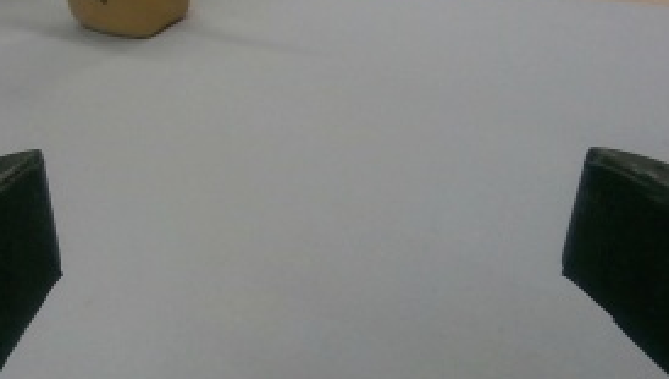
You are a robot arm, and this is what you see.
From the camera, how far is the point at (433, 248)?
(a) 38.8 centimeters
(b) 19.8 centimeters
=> (b) 19.8 centimeters
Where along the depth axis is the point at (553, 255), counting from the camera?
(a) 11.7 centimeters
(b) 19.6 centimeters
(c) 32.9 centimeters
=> (b) 19.6 centimeters
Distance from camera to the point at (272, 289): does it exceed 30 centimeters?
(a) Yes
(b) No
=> (b) No
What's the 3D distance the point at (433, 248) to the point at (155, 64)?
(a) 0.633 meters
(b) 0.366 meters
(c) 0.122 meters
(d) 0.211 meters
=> (d) 0.211 meters
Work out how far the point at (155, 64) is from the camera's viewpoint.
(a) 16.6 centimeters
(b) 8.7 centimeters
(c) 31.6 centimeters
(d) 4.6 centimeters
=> (c) 31.6 centimeters
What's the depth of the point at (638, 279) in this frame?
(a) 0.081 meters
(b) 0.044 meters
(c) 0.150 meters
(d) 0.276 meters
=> (a) 0.081 meters
